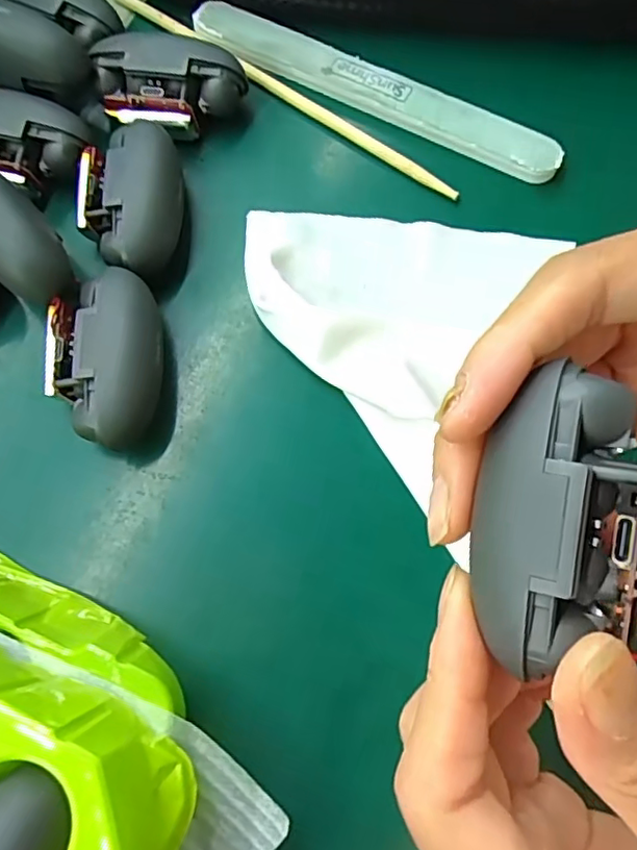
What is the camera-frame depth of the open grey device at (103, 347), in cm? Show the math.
Opposite edges: (112, 266), (112, 451)
True size parallel to the image plane ≈ 6.6 cm
Size in the image = 451 - 266 = 185 px
Focal length ≈ 610 px
Depth = focal length * true size / size in the image = 610 * 6.6 / 185 = 21.8 cm
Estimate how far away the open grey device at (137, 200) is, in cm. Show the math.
Opposite edges: (143, 120), (143, 278)
True size parallel to the image plane ≈ 6.2 cm
Size in the image = 278 - 120 = 158 px
Depth = focal length * true size / size in the image = 610 * 6.2 / 158 = 23.9 cm
